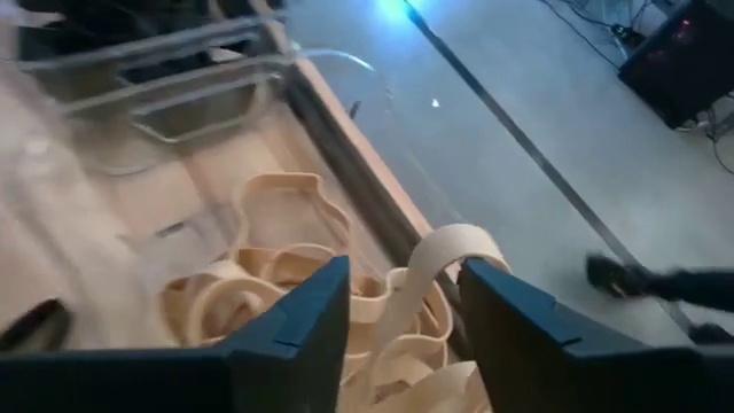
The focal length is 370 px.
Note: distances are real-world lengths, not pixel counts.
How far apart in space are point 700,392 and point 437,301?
19.2 cm

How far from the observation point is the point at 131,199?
0.241 meters

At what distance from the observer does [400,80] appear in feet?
5.566

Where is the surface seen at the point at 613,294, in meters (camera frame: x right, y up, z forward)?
(0.939, -0.347, 1.452)

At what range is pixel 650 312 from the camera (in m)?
1.469

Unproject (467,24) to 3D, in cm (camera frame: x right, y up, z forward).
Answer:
(51.4, 100.2, 204.7)

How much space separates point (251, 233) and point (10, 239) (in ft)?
0.437

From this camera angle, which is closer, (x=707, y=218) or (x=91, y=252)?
(x=91, y=252)

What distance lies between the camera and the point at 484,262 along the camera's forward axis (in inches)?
3.88

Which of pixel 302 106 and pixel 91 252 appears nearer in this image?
pixel 91 252

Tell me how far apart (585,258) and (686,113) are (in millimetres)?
1275

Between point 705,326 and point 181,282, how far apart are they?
1981 millimetres

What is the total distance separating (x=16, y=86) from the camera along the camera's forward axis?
25.5cm

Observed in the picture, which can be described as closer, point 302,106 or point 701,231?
point 302,106

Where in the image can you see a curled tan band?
(450, 255)

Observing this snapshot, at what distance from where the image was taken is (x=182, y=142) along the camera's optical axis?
27.0cm

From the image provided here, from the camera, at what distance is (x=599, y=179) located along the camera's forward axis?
175.5 centimetres

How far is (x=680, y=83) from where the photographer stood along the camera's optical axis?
2020 millimetres
